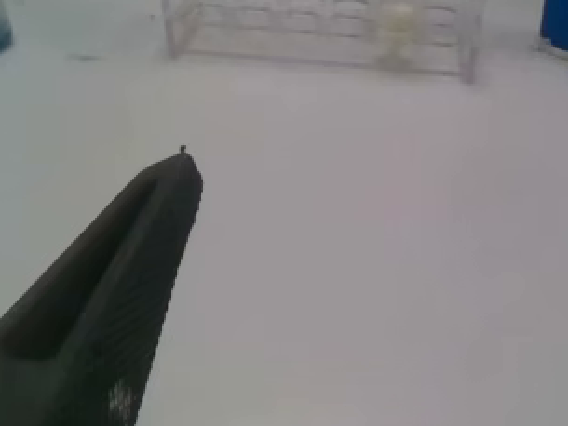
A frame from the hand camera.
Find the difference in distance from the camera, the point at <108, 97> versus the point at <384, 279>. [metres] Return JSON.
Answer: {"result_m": 0.138}
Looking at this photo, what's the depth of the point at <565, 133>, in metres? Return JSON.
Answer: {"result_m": 0.401}
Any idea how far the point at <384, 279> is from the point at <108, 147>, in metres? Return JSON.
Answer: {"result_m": 0.197}
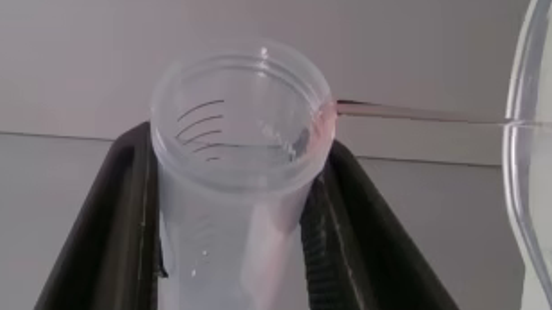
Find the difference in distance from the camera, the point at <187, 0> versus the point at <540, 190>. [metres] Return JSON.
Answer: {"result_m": 0.710}
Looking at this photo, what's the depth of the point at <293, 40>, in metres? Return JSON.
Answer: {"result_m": 0.879}
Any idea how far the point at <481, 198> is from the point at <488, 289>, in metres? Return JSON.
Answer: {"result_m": 0.161}
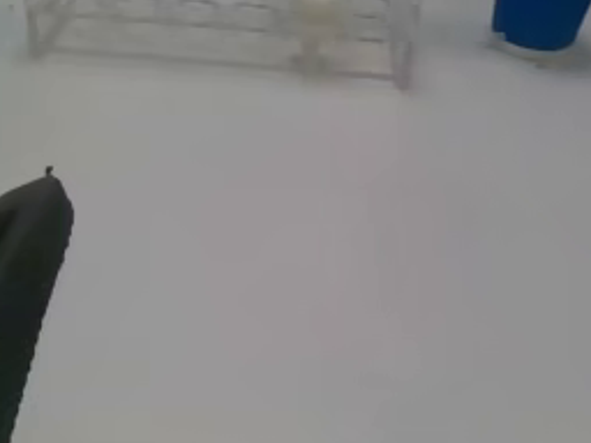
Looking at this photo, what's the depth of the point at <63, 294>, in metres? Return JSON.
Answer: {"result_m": 0.313}
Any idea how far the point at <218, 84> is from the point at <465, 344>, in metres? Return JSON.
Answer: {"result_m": 0.233}
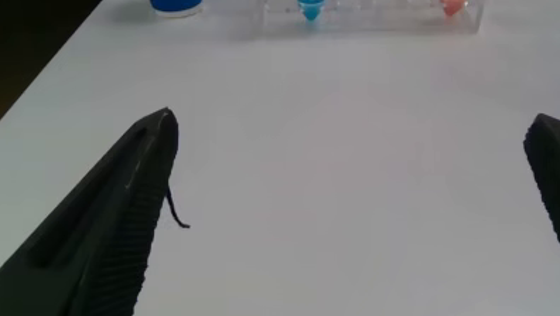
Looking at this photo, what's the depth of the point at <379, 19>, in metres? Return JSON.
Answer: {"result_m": 0.470}
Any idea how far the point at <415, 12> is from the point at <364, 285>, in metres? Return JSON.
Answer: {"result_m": 0.322}
